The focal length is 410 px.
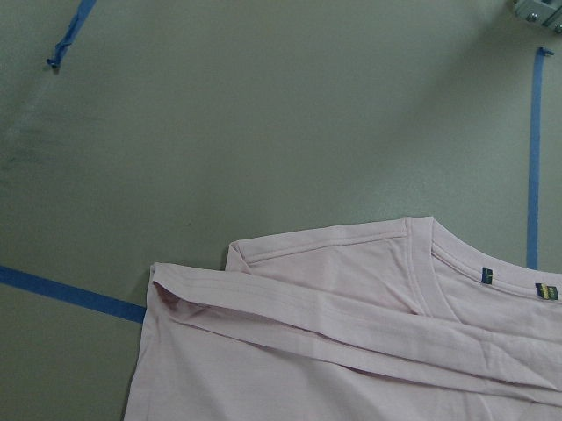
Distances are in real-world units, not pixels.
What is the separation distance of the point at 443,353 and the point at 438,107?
20.6cm

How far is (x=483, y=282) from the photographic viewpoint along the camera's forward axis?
1.026 feet

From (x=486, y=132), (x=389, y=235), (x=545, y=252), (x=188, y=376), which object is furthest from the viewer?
(x=486, y=132)

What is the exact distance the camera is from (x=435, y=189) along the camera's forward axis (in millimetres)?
331

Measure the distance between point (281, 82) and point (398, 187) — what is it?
0.419 ft

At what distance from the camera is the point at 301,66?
34.4cm

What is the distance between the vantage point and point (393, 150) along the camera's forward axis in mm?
336

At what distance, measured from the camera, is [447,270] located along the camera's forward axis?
0.31 meters

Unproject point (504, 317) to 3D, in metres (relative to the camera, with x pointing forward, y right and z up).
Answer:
(0.307, 0.168, -0.079)

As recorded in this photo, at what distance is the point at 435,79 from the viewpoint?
0.37 m

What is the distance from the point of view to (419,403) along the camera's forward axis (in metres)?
0.27

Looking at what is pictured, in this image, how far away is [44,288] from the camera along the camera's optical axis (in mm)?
253

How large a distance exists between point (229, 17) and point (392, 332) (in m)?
0.28

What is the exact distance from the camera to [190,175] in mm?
294

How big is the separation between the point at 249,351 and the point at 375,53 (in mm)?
274

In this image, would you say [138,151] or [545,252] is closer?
[138,151]

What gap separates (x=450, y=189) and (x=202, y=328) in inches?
8.77

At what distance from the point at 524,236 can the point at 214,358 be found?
263mm

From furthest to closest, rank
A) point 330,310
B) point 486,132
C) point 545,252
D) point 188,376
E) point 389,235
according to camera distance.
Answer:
point 486,132 → point 545,252 → point 389,235 → point 330,310 → point 188,376

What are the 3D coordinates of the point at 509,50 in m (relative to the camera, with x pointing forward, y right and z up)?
(0.399, 0.224, 0.160)

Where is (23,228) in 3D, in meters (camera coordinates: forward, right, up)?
(0.261, -0.165, -0.010)

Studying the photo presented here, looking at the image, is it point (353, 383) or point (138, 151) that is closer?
point (353, 383)

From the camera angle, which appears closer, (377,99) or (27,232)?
(27,232)
